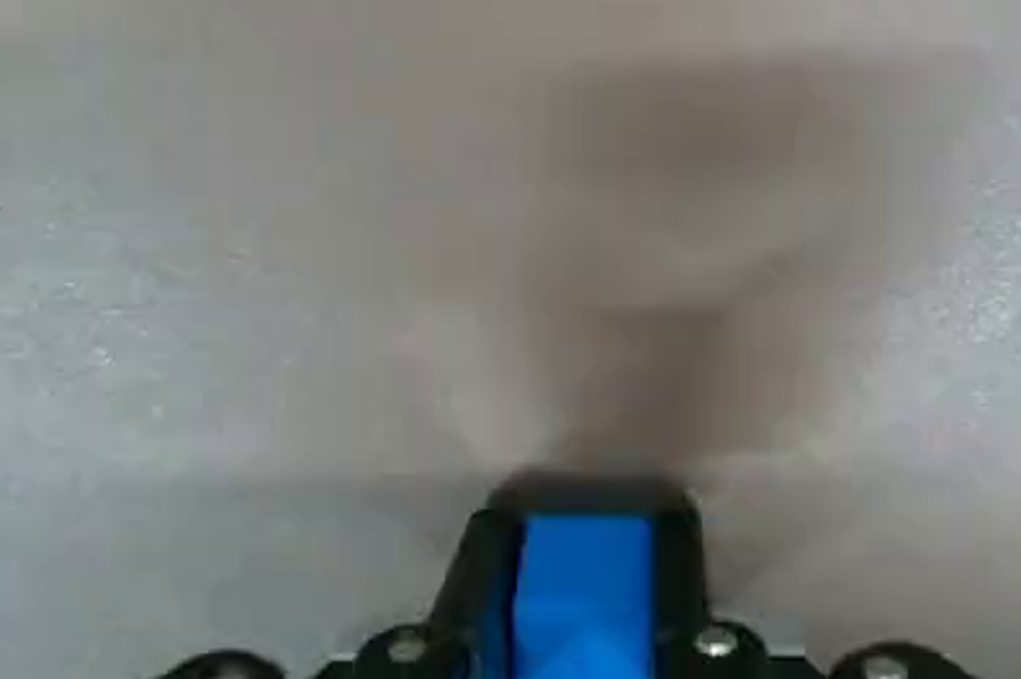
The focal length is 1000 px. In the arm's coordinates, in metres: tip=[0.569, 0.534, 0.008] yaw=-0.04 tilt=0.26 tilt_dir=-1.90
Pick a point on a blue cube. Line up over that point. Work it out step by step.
Blue cube: pixel (582, 649)
Going straight down, the gripper lands at: (589, 553)
Offset right in the image: about 0.004 m
Offset up in the image: about 0.012 m, after correcting for the viewing angle (in raw pixels, the point is below the landing spot)
Image right, in the arm's axes = (cos(yaw), sin(yaw)) = (cos(-0.04), sin(-0.04)) = (0.999, -0.040)
Image up, in the arm's axes = (-sin(yaw), cos(yaw)) = (0.040, 0.999)
Move = offset right * image right + offset up * image up = 0.004 * (0.999, -0.040) + 0.012 * (0.040, 0.999) = (0.004, 0.012) m
Target = tip + move = (0.569, 0.534) + (0.004, 0.012) = (0.573, 0.546) m
Length of the move = sqrt(0.004^2 + 0.012^2) = 0.013 m
Already lined up (within 0.02 m)? 0.013 < 0.02, so yes
